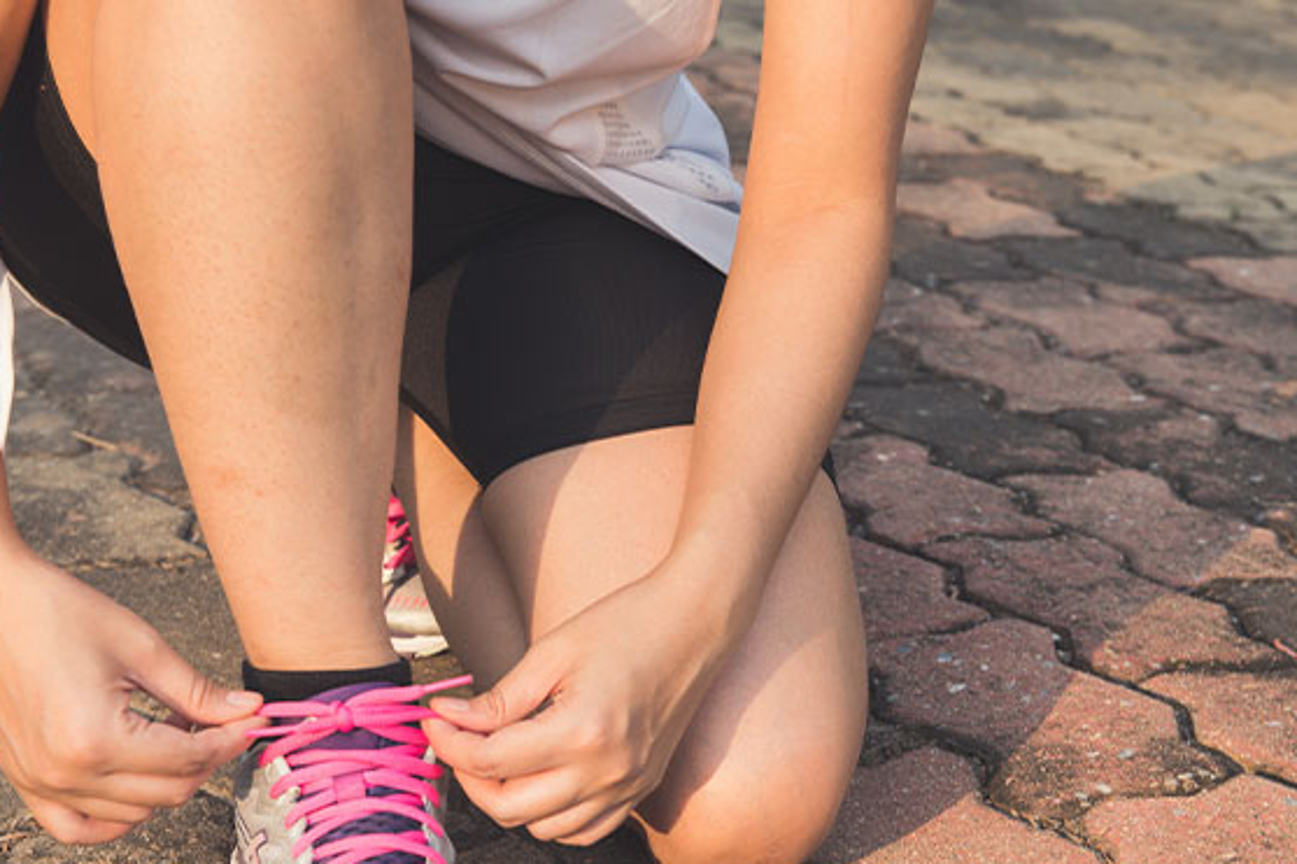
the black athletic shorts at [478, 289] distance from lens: 1.41 meters.
